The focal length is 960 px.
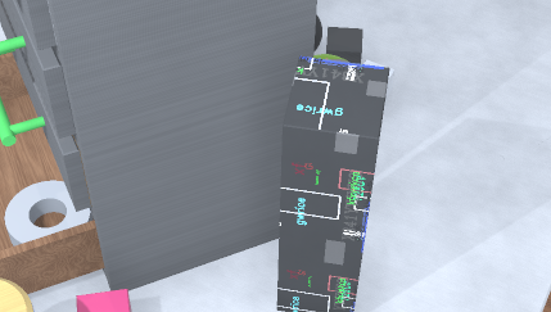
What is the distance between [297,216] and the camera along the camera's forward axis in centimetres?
68.7

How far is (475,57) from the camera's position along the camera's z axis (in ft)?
3.259

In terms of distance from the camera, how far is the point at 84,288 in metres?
0.797

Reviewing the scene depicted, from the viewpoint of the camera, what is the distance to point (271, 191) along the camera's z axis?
782 millimetres

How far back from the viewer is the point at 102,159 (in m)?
0.671

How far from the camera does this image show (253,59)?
66.5 centimetres

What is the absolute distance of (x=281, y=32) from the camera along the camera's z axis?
658 millimetres

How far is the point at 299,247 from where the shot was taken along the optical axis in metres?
0.714
